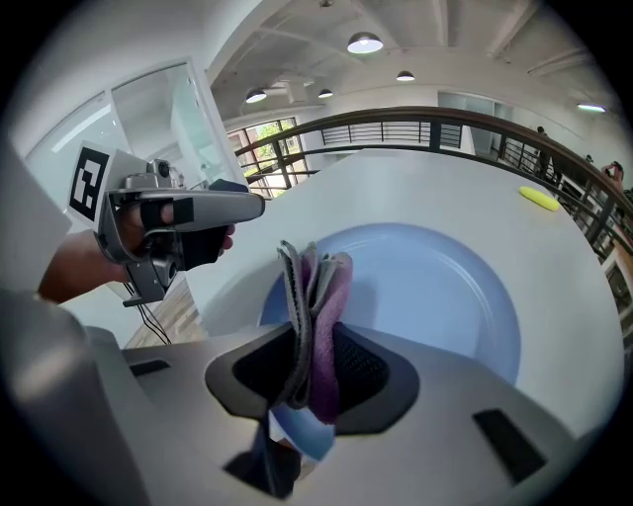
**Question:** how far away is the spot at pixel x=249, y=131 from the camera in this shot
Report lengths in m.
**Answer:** 4.438 m

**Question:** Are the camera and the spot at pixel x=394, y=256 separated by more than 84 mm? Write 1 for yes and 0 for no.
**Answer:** 1

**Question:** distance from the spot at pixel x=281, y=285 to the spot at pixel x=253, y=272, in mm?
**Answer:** 92 mm

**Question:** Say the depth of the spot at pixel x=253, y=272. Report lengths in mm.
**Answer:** 237 mm

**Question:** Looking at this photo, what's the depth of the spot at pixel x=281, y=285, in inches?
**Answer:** 6.7 in

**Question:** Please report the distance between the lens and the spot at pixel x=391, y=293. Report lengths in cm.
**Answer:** 15.3 cm

